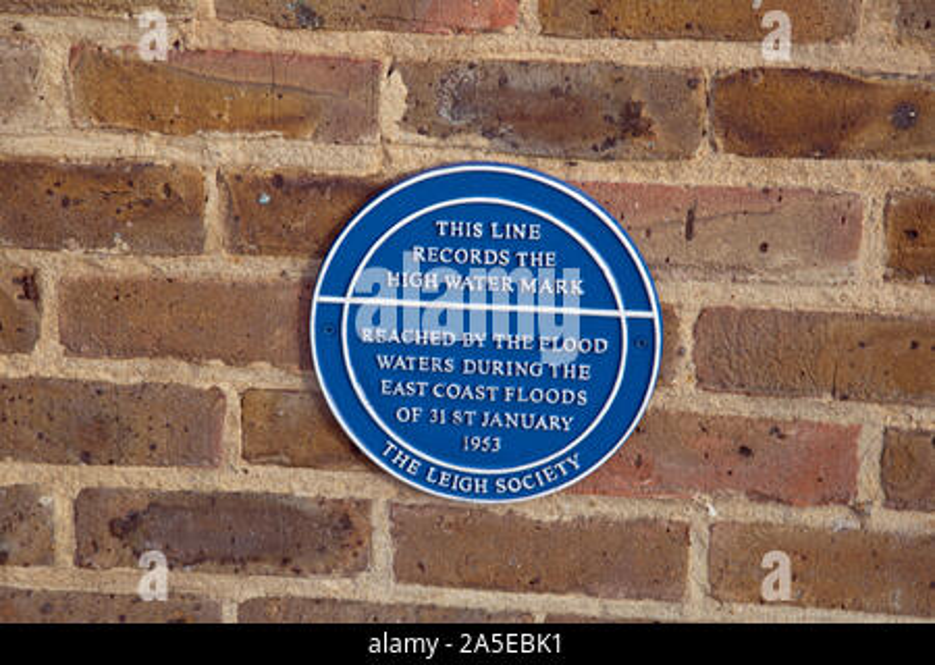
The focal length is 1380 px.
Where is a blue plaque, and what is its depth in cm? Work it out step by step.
Location: (487, 331)
Endpoints: (321, 277), (653, 385)
Size in the image = sqrt((653 - 321)**2 + (385 - 277)**2) = 349 px
True size ~ 24.8 cm
Depth = focal length * true size / size in the image = 1380 * 24.8 / 349 = 98.1 cm
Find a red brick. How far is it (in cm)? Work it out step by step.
Location: (227, 94)
Endpoints: (73, 86), (375, 100)
Size in the image = sqrt((375 - 73)**2 + (100 - 86)**2) = 302 px
True size ~ 21.2 cm
Depth = focal length * true size / size in the image = 1380 * 21.2 / 302 = 96.9 cm
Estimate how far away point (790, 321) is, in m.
0.96
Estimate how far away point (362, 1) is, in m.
0.95
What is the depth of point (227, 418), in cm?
101.0
